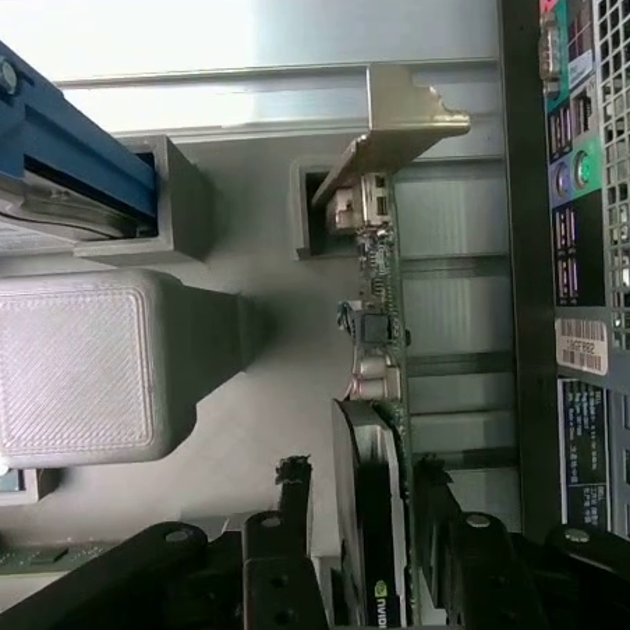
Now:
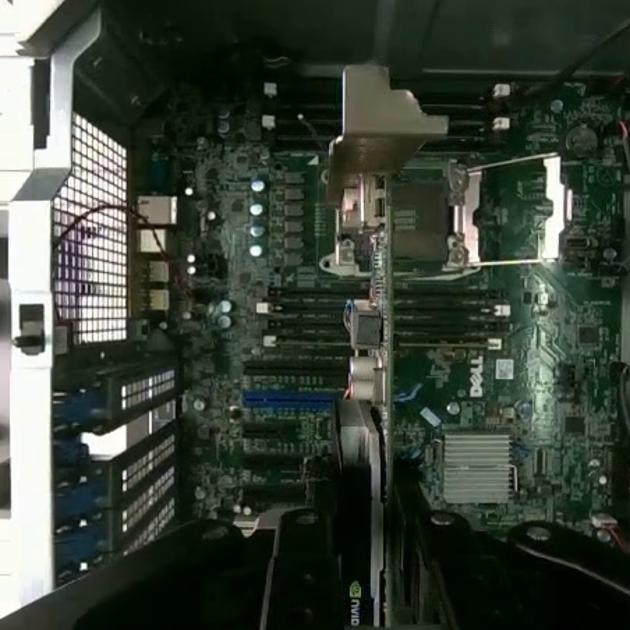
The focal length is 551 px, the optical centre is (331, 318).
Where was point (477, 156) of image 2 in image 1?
out of view
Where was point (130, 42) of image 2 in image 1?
out of view
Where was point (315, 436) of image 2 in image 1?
out of view
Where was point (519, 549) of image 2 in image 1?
on the gripper
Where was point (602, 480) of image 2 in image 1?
out of view
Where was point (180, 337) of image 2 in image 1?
hidden
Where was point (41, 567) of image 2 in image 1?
out of view
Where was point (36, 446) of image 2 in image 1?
out of view
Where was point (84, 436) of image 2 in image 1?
out of view
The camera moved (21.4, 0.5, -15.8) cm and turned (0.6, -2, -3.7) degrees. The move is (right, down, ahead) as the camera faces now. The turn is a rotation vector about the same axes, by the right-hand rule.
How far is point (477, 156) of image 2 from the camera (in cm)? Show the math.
In image 1: out of view, so can't triangulate
Depth ≈ 35.1 cm
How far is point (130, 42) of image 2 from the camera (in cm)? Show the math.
In image 1: out of view, so can't triangulate
Depth ≈ 25.7 cm
